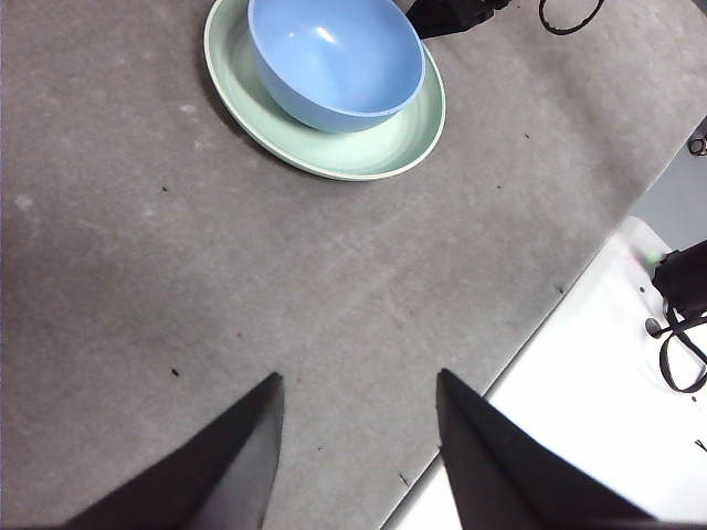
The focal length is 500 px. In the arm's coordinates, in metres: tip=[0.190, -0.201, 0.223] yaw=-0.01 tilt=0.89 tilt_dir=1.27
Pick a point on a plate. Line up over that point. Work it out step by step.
Plate: pixel (376, 149)
Spot straight below the gripper: (247, 470)
Offset right in the image ≈ 0.079 m
Offset up in the image ≈ 0.248 m
Image right, in the arm's axes = (cos(yaw), sin(yaw)) = (cos(-0.01), sin(-0.01)) = (1.000, -0.010)
Image up, in the arm's axes = (-sin(yaw), cos(yaw)) = (0.010, 1.000)
Move = offset right · image right + offset up · image up = 0.079 · (1.000, -0.010) + 0.248 · (0.010, 1.000) = (0.081, 0.247) m
New position = tip + move = (0.190, -0.201) + (0.081, 0.247) = (0.271, 0.046) m
Distance to move = √(0.081² + 0.247²) = 0.260 m
Lined up already (within 0.02 m)? 0.260 ≥ 0.02, so no
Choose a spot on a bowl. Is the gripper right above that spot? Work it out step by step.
Bowl: pixel (331, 61)
Spot straight below the gripper: (247, 470)
Offset right in the image ≈ 0.036 m
Offset up in the image ≈ 0.324 m
Image right, in the arm's axes = (cos(yaw), sin(yaw)) = (cos(-0.01), sin(-0.01)) = (1.000, -0.010)
Image up, in the arm's axes = (-sin(yaw), cos(yaw)) = (0.010, 1.000)
Move = offset right · image right + offset up · image up = 0.036 · (1.000, -0.010) + 0.324 · (0.010, 1.000) = (0.039, 0.324) m
New position = tip + move = (0.190, -0.201) + (0.039, 0.324) = (0.229, 0.123) m
Distance to move = √(0.039² + 0.324²) = 0.326 m
Lined up (within 0.02 m)? 0.326 ≥ 0.02, so no
